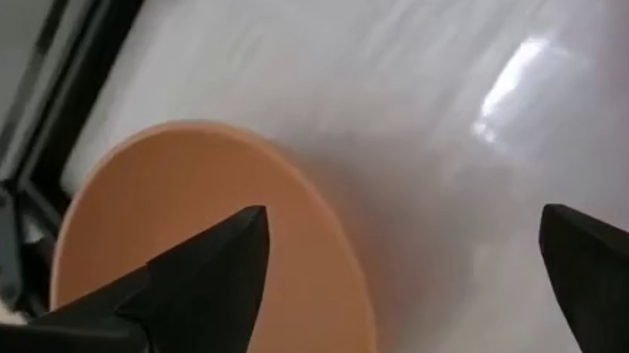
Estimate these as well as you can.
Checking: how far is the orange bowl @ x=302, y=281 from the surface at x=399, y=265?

around 5.1 centimeters

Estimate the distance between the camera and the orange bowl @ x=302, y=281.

around 24.4 centimeters

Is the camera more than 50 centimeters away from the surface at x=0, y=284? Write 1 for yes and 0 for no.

0

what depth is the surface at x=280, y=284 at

around 25.1 centimeters

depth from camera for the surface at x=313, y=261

around 23.9 centimeters

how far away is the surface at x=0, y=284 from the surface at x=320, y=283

around 24.3 centimeters

